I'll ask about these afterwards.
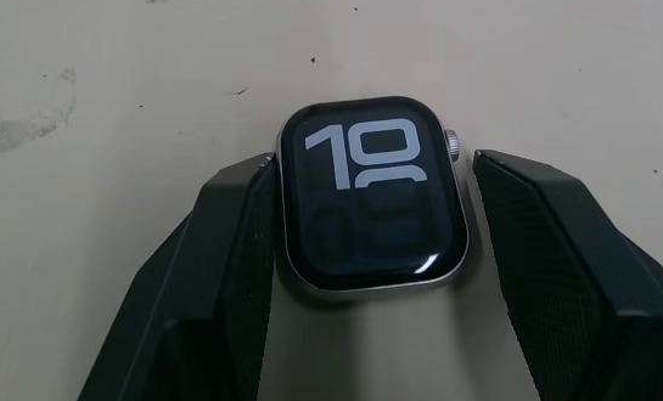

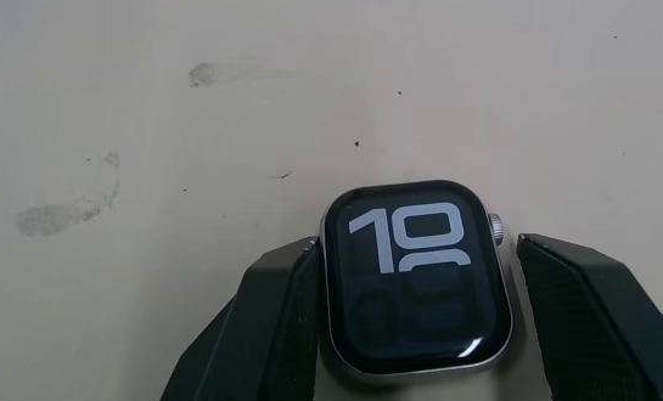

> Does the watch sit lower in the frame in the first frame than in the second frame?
no
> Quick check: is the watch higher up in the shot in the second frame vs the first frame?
no
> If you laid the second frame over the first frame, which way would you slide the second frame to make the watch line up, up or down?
up
